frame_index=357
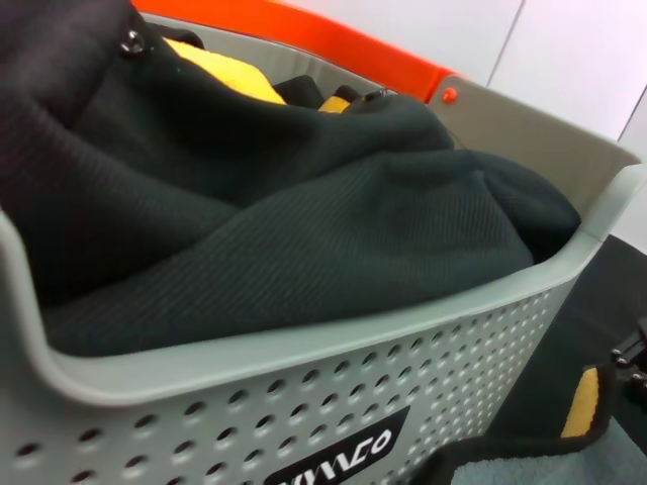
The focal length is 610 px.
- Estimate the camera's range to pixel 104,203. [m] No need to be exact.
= 0.10
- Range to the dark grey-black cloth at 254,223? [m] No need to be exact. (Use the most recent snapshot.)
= 0.12
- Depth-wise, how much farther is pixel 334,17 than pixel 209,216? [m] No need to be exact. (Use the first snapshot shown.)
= 0.30
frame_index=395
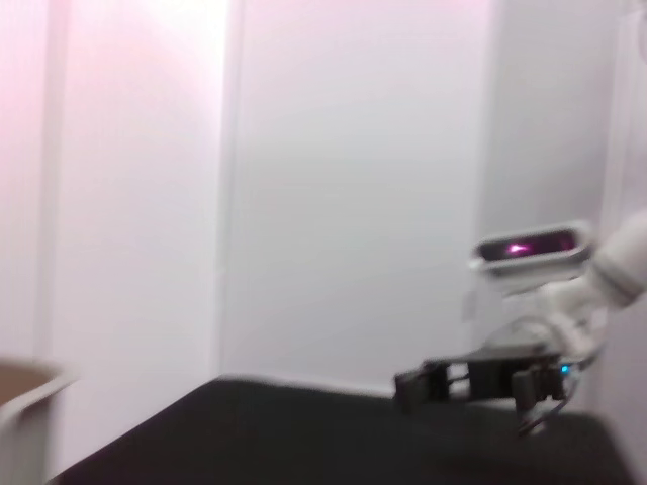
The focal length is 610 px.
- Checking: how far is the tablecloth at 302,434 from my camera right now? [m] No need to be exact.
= 0.73
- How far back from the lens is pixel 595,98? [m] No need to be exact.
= 0.91
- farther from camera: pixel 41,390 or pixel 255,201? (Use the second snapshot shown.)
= pixel 255,201
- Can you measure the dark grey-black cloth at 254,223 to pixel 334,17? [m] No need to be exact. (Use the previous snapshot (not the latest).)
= 0.34
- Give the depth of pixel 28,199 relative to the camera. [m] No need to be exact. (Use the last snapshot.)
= 0.58
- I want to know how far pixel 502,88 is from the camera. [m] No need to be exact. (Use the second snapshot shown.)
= 0.93
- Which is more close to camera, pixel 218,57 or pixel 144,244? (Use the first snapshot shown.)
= pixel 144,244
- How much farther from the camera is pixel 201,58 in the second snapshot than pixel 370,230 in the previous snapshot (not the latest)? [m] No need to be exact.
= 0.73
